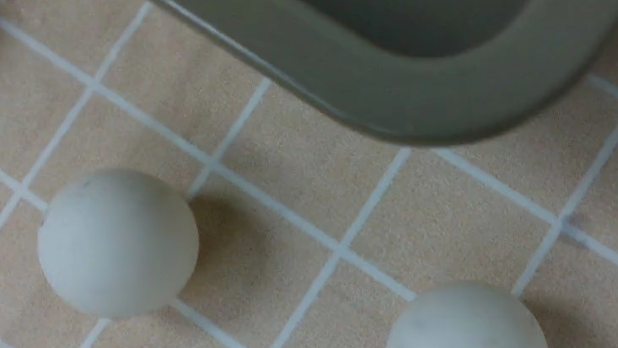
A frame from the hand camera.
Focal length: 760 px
* **the surface at (77, 227) distance from viewpoint:** 196mm
* **the surface at (302, 25) camera distance:** 136mm
* **the surface at (405, 286) distance to camera:** 209mm
